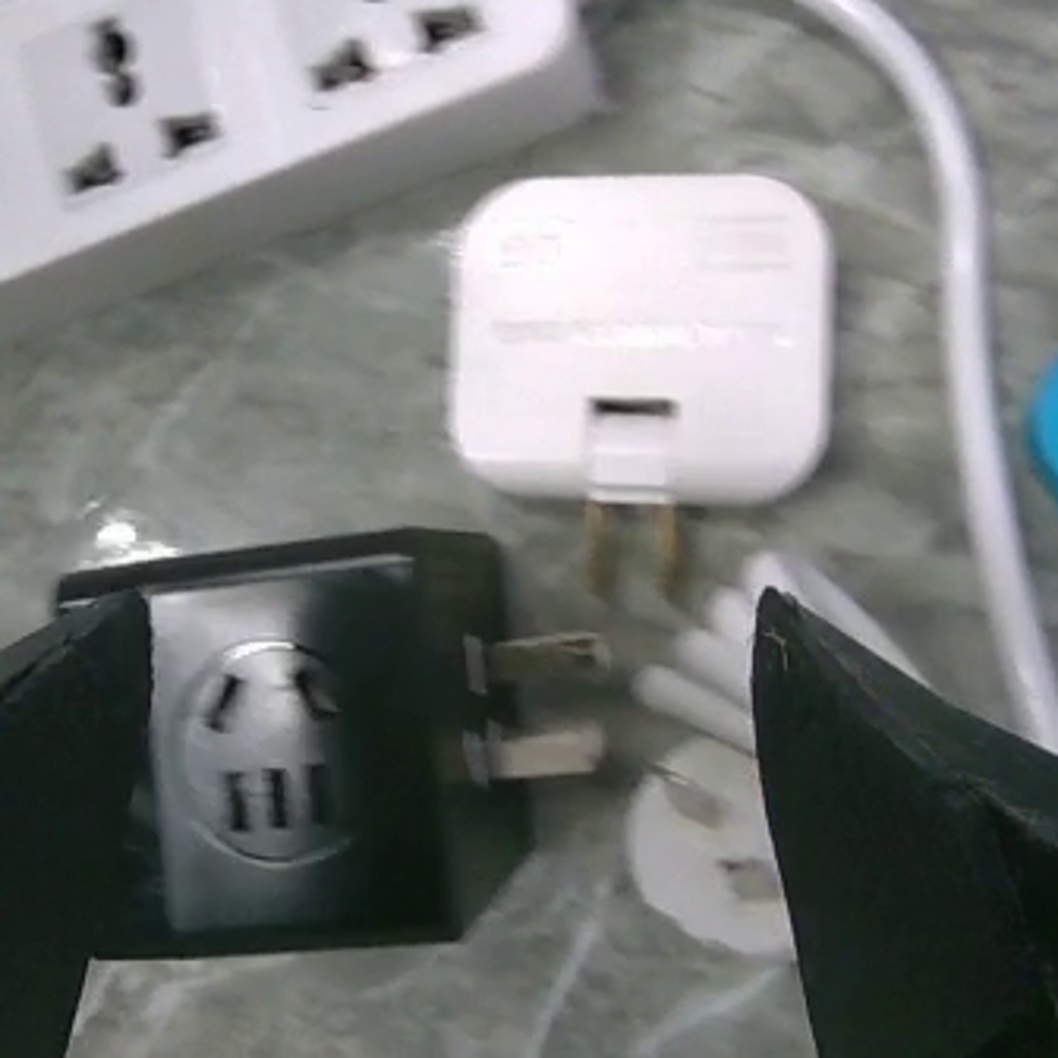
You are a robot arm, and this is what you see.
**Counting pixel rows from the top of the image, which of the black cube plug at 332,798 or the white plug at 640,322 has the lower row index?**
the white plug

**Going to the black cube plug at 332,798 after the white plug at 640,322, would the gripper head left or right?**
left

**In a left-right flipped copy of this picture, which side would the white plug at 640,322 be on relative to the black cube plug at 332,798, right or left?**
left

